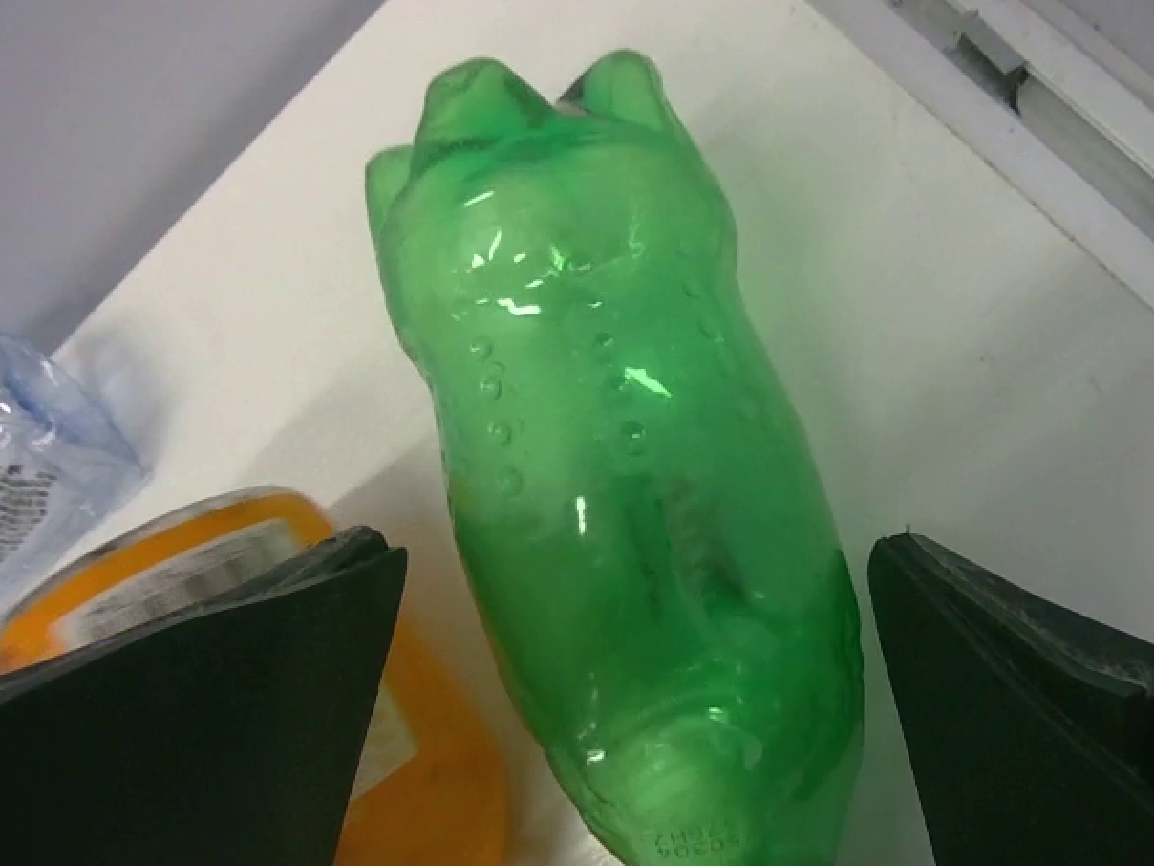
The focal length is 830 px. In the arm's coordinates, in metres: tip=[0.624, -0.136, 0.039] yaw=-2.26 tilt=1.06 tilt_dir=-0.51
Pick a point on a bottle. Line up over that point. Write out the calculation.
Bottle: pixel (635, 494)
Where the gripper would land: (632, 545)
Gap right in the picture ≈ 0.014 m
Gap up in the picture ≈ 0.005 m
Picture right, in the arm's axes = (cos(yaw), sin(yaw)) = (cos(-2.26), sin(-2.26)) = (-0.636, -0.772)
Picture up, in the arm's axes = (-sin(yaw), cos(yaw)) = (0.772, -0.636)
Move = gap right * picture right + gap up * picture up = 0.014 * (-0.636, -0.772) + 0.005 * (0.772, -0.636) = (-0.005, -0.014) m
Target = tip + move = (0.624, -0.136) + (-0.005, -0.014) = (0.619, -0.150) m
Length of the move = sqrt((-0.005)^2 + (-0.014)^2) = 0.015 m
Lined up before moving (within 0.02 m)? 0.015 < 0.02, so yes
